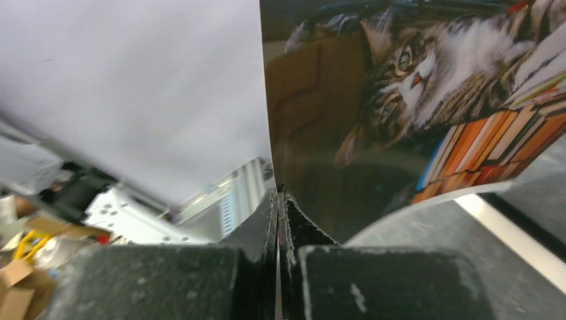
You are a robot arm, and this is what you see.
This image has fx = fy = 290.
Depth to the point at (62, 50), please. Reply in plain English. 485 millimeters or so.
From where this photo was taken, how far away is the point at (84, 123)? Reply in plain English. Approximately 585 millimeters.
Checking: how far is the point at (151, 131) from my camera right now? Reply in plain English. Somewhere near 625 millimeters.
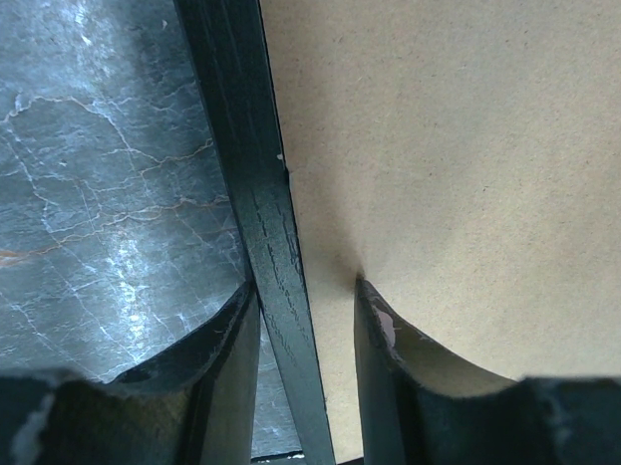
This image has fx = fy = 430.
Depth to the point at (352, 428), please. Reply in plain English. 228 millimeters or so.
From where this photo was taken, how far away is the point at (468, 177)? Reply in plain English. Approximately 131 millimeters.
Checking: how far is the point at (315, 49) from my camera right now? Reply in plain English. Somewhere near 97 millimeters.
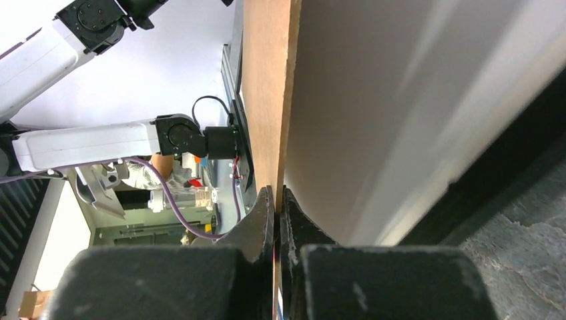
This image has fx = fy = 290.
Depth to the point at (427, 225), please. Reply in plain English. 147 millimeters or so.
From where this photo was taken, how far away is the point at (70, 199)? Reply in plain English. Approximately 4464 millimeters.
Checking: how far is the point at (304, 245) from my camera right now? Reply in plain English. Somewhere near 77 millimeters.
